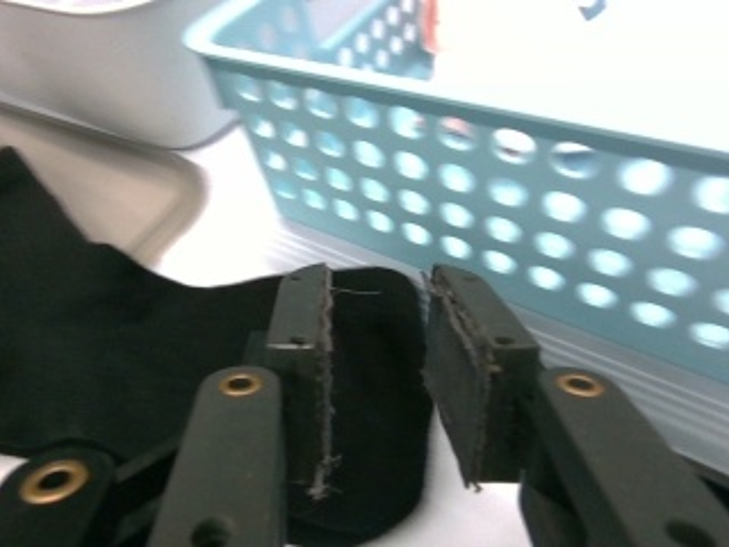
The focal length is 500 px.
Compute the norm of the vector from point (388, 60) to the basket @ (582, 215). -> Just about 17.1cm.
Compute the norm of the vector from point (677, 103) to point (183, 144). -> Just about 23.1cm.
Compute the norm of the vector from point (568, 411) to point (46, 274). -> Just about 21.3cm.
Compute the norm of the vector from point (691, 311) to point (167, 349). -> Just about 16.5cm.
Report the depth value at the basket @ (582, 215). -> 13.1cm, roughly.
Tell me which of point (46, 274) and point (183, 144) is more distant from the lens. -> My answer is point (183, 144).
